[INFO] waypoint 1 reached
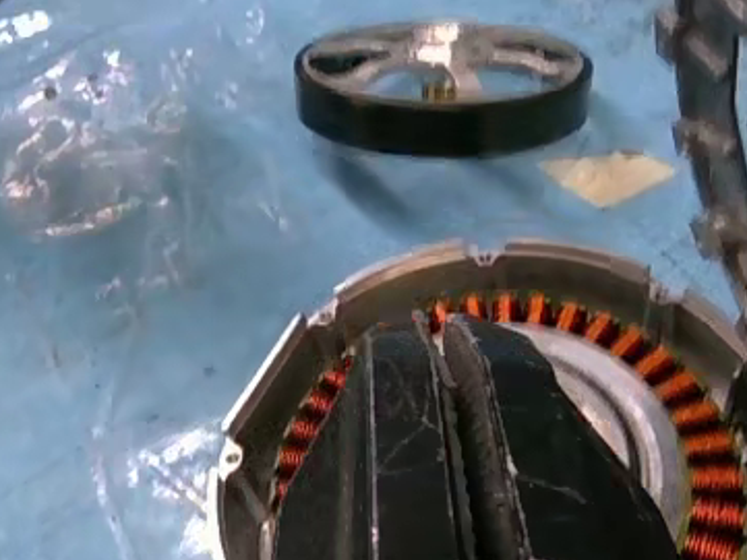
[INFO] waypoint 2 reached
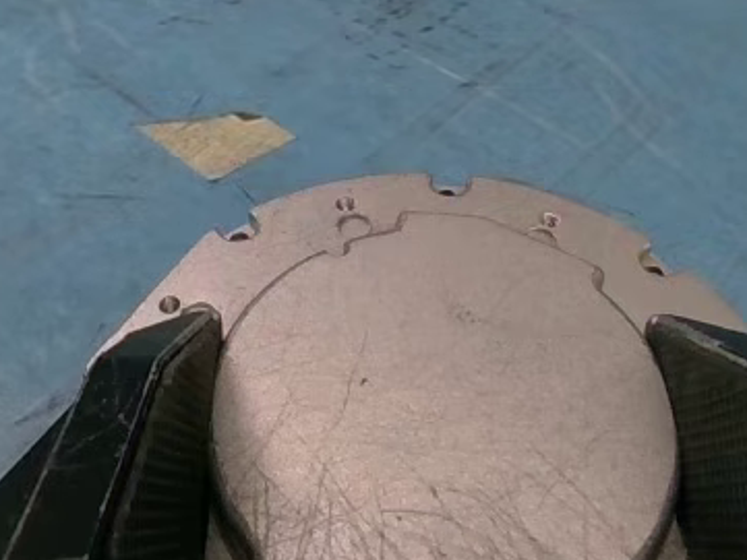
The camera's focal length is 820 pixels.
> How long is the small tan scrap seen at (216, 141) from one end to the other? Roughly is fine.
3 cm
